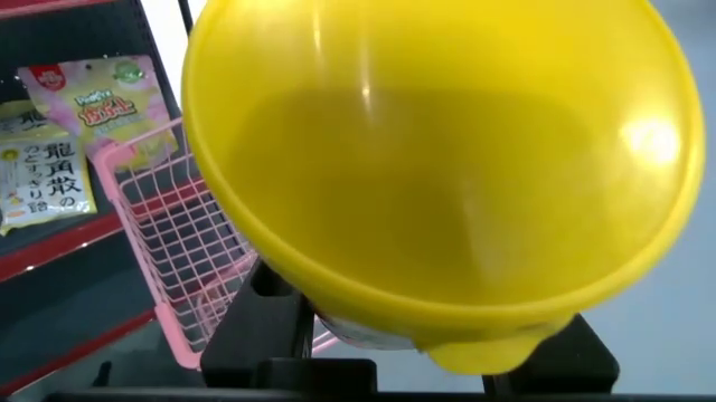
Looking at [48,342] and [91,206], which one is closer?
[91,206]

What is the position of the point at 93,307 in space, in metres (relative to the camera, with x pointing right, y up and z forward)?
(-0.662, -0.265, 0.911)

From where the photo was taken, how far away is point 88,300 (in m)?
0.91

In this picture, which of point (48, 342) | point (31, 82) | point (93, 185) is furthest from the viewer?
point (48, 342)

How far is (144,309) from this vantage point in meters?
0.94

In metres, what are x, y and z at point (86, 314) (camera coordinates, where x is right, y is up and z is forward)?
(-0.672, -0.279, 0.902)

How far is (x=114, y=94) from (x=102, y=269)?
58.8cm

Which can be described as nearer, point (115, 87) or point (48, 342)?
point (115, 87)

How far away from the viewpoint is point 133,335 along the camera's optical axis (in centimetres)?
98.5

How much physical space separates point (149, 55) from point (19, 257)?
390mm

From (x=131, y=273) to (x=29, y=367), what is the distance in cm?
27.8

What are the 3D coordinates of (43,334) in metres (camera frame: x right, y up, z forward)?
(-0.748, -0.316, 0.866)

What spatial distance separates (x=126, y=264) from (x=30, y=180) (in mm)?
417

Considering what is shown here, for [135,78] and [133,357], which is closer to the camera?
[135,78]

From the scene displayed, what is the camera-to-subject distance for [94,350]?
0.92 meters

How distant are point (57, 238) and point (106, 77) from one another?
28.5 centimetres

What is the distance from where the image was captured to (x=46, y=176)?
616mm

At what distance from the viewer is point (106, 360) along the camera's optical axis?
3.123ft

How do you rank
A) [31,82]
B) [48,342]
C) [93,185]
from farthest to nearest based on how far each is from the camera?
[48,342]
[93,185]
[31,82]

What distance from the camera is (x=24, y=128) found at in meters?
0.65

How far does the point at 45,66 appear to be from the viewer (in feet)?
1.72

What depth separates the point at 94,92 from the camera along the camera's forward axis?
556mm

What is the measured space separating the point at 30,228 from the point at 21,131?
18.8 centimetres
